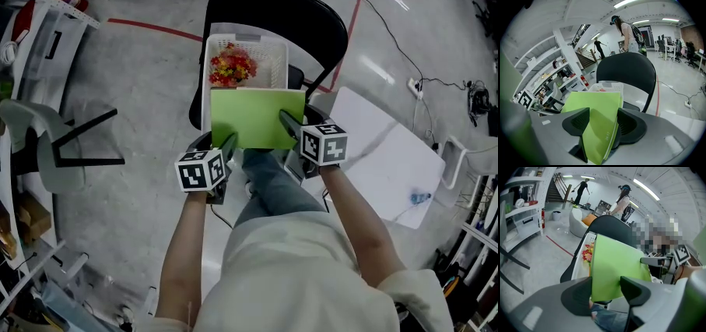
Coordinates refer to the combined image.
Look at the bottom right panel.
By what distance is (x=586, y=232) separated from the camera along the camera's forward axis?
388 mm

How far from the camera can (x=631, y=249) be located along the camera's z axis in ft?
0.480

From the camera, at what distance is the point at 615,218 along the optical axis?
14.55 inches

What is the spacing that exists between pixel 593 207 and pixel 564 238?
3704 mm

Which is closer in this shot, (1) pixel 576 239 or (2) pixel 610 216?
(2) pixel 610 216

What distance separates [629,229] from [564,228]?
4.926 feet

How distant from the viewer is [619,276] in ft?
0.336

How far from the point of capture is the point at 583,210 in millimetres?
2793

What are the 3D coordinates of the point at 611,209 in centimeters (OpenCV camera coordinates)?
(59.3, -296.2, 333.8)

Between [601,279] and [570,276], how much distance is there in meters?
0.311

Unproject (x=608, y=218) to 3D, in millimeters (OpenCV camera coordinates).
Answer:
(39, -236, 364)

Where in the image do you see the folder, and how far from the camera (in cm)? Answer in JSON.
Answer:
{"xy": [614, 263], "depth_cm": 11.2}

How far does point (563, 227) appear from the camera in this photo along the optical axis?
45.96 inches

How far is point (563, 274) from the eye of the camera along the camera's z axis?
281 mm

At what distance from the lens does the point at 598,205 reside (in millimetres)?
3075

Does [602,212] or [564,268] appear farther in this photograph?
[602,212]

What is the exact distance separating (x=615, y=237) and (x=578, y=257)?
31.2 centimetres

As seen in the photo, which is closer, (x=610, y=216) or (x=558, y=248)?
(x=610, y=216)
